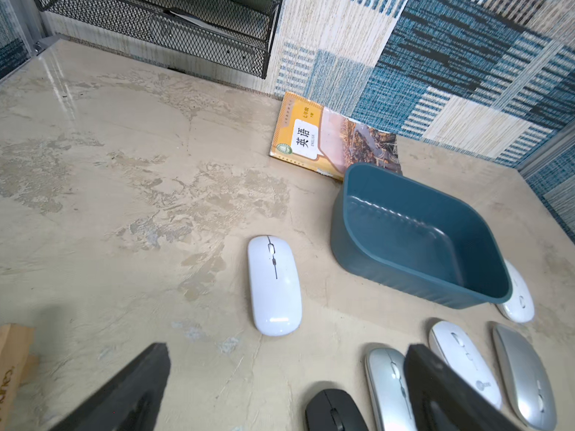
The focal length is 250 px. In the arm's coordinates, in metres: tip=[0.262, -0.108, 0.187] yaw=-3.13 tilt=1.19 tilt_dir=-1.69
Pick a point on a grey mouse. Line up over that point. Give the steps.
Grey mouse: at (527, 383)
Going straight down, the gripper lands at: (231, 401)
Gap right in the picture ≈ 0.360 m
Gap up in the picture ≈ 0.023 m
Picture right, in the arm's axes = (cos(yaw), sin(yaw)) = (cos(-3.13), sin(-3.13)) = (-1.000, -0.012)
Picture up, in the arm's axes = (-sin(yaw), cos(yaw)) = (0.012, -1.000)
Move = gap right × picture right + gap up × picture up = 0.360 × (-1.000, -0.012) + 0.023 × (0.012, -1.000) = (-0.360, -0.027) m
New position = tip + move = (0.262, -0.108) + (-0.360, -0.027) = (-0.098, -0.135) m
Distance to move = √((-0.360)² + (-0.027)²) = 0.361 m
Lined up before moving (within 0.02 m)? 0.361 ≥ 0.02, so no
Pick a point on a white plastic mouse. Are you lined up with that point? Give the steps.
White plastic mouse: at (517, 309)
Going straight down, the gripper lands at: (231, 401)
Gap right in the picture ≈ 0.406 m
Gap up in the picture ≈ 0.111 m
Picture right, in the arm's axes = (cos(yaw), sin(yaw)) = (cos(-3.13), sin(-3.13)) = (-1.000, -0.012)
Picture up, in the arm's axes = (-sin(yaw), cos(yaw)) = (0.012, -1.000)
Move = gap right × picture right + gap up × picture up = 0.406 × (-1.000, -0.012) + 0.111 × (0.012, -1.000) = (-0.405, -0.116) m
New position = tip + move = (0.262, -0.108) + (-0.405, -0.116) = (-0.143, -0.224) m
Distance to move = √((-0.405)² + (-0.116)²) = 0.421 m
Lined up (within 0.02 m)? 0.421 ≥ 0.02, so no
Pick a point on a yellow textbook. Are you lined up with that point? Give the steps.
Yellow textbook: at (322, 141)
Going straight down, the gripper lands at: (231, 401)
Gap right in the picture ≈ 0.111 m
Gap up in the picture ≈ 0.376 m
Picture right, in the arm's axes = (cos(yaw), sin(yaw)) = (cos(-3.13), sin(-3.13)) = (-1.000, -0.012)
Picture up, in the arm's axes = (-sin(yaw), cos(yaw)) = (0.012, -1.000)
Move = gap right × picture right + gap up × picture up = 0.111 × (-1.000, -0.012) + 0.376 × (0.012, -1.000) = (-0.106, -0.377) m
New position = tip + move = (0.262, -0.108) + (-0.106, -0.377) = (0.156, -0.485) m
Distance to move = √((-0.106)² + (-0.377)²) = 0.392 m
Lined up (within 0.02 m)? 0.392 ≥ 0.02, so no
